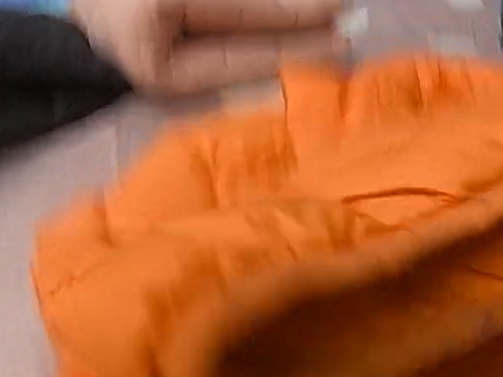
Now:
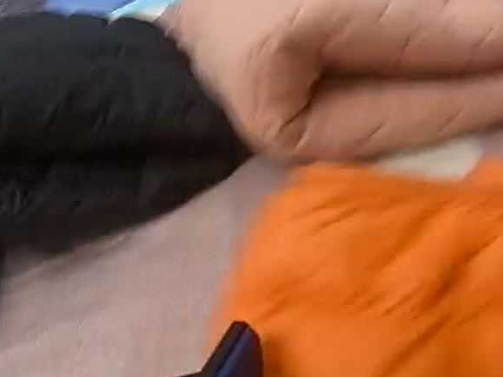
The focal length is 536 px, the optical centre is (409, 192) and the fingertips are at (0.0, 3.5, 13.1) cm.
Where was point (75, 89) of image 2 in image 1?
[11, 34]
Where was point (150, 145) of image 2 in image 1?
[58, 79]
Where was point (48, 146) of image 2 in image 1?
out of view
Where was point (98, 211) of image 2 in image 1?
[20, 125]
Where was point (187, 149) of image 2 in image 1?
[84, 84]
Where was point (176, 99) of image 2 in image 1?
[77, 48]
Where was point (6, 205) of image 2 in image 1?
out of view
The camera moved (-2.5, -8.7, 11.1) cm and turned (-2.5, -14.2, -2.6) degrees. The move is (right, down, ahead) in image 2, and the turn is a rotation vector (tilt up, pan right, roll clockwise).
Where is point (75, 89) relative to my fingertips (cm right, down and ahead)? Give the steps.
Match in image 1: (11, 34)
Lens distortion: too large to triangulate
Depth by eye ~ 25.8 cm
Right of the camera ~ -19.0 cm
Down from the camera ~ -5.9 cm
Offset = (right, down, depth) - fingertips = (-19.0, -5.9, 25.8) - (0.0, 3.5, 13.1) = (-19.0, -9.4, 12.7) cm
Between the fingers? no
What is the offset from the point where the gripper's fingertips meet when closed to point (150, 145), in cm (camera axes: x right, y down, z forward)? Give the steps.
Match in image 1: (58, 79)
Lens distortion: too large to triangulate
Depth by eye ~ 28.4 cm
Right of the camera ~ -15.1 cm
Down from the camera ~ -2.8 cm
Offset = (right, down, depth) - fingertips = (-15.1, -2.8, 28.4) - (0.0, 3.5, 13.1) = (-15.1, -6.3, 15.3) cm
Between the fingers? no
